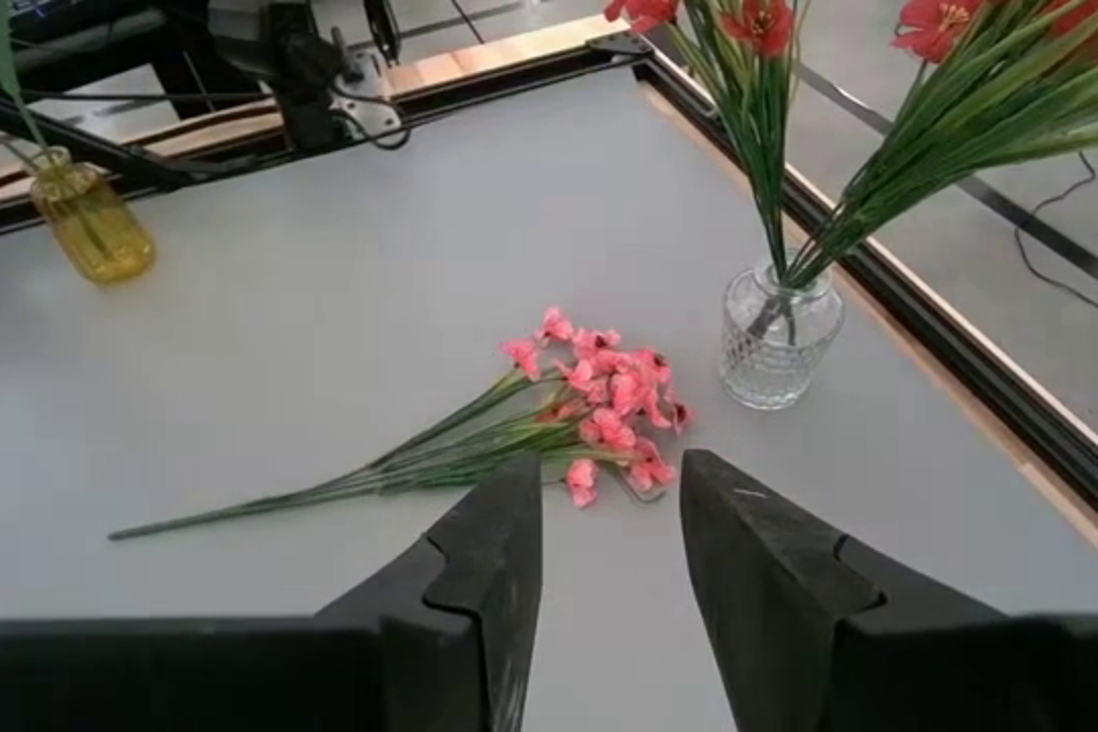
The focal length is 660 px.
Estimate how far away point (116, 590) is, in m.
0.405
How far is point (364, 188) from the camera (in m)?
0.675
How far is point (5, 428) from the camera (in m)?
0.497
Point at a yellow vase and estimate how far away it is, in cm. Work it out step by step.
Location: (104, 240)
Opposite edges: (57, 238), (115, 193)
Apparent size = √((115 - 57)² + (238 - 193)²) = 73 px
Real size ≈ 6.2 cm
Depth = focal length · real size / apparent size = 660 · 6.2 / 73 = 56.1 cm
